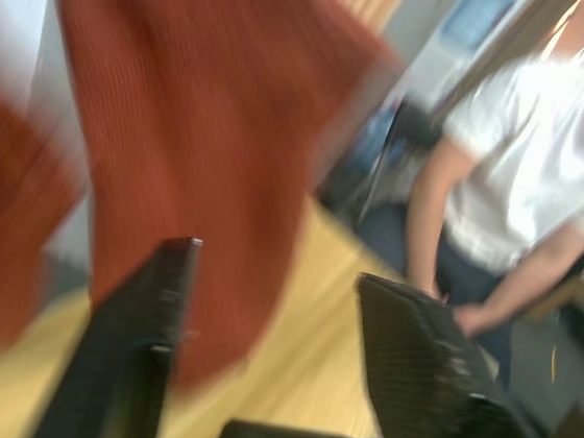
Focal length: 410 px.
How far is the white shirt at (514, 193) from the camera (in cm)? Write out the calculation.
Physical size ≈ 41.5 cm
Edges: (514, 63), (514, 267)
Apparent size = 267 − 63 = 204 px
Distance from the camera = focal length × physical size / apparent size = 410 × 41.5 / 204 = 83.4 cm
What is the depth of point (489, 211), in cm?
84.9
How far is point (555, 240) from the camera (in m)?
0.83
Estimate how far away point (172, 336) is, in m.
0.06
